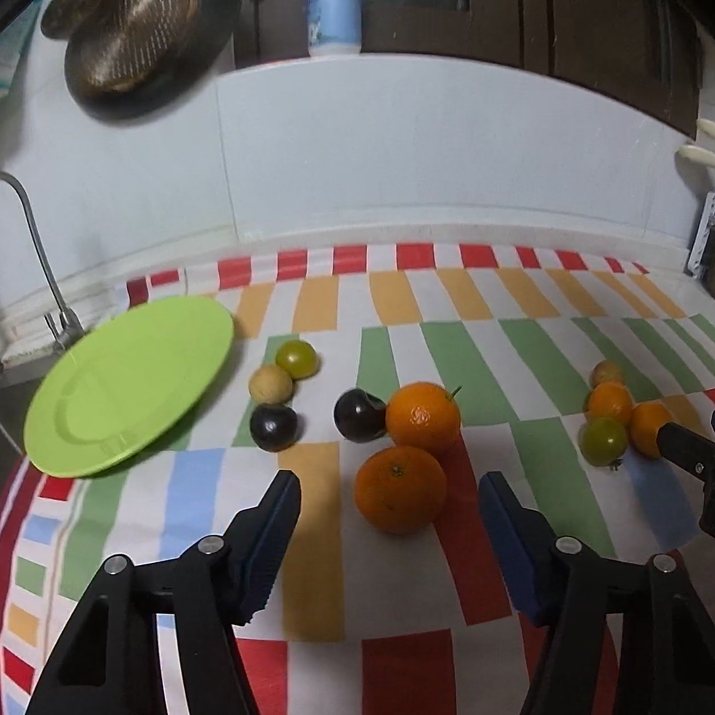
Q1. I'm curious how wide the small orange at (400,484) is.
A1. approximately 4.0 cm

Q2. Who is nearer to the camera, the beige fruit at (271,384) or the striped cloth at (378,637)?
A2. the striped cloth

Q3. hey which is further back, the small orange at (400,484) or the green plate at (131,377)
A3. the green plate

